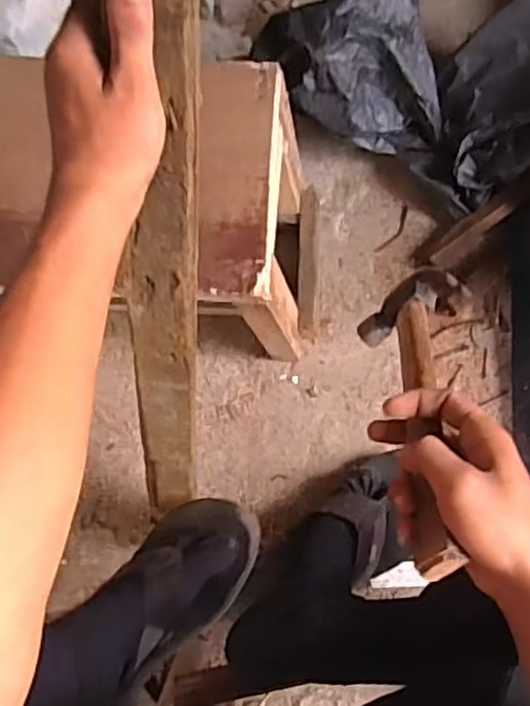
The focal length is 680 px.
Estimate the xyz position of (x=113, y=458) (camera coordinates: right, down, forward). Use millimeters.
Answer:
(-164, 124, 805)

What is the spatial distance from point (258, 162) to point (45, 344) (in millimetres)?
341

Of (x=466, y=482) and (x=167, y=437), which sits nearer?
(x=466, y=482)

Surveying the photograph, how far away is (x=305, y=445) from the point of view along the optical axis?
77.4cm

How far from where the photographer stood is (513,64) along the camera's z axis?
0.776 m

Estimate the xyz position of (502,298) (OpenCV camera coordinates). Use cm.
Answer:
(27.6, -6.1, 76.8)

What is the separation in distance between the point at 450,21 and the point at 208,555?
2.429ft

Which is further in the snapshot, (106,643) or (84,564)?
(84,564)

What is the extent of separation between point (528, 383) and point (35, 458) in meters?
0.571

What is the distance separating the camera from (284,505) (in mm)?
754

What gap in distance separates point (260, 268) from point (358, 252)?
256 mm

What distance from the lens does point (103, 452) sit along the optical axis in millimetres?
806

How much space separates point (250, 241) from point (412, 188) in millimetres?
308

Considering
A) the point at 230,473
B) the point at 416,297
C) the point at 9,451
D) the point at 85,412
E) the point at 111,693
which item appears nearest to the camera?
the point at 9,451

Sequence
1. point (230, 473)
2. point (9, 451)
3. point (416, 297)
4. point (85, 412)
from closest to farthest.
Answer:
point (9, 451)
point (85, 412)
point (416, 297)
point (230, 473)

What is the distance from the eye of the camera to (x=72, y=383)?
1.165 feet

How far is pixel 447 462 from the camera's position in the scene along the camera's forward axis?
0.357 meters

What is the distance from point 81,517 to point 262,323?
310 millimetres

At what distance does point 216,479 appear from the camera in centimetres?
78.1

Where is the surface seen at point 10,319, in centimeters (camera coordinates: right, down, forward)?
(-11.7, -1.3, 35.5)

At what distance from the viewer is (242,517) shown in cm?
63.4

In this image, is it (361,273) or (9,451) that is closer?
(9,451)

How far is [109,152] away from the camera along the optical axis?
1.314 feet
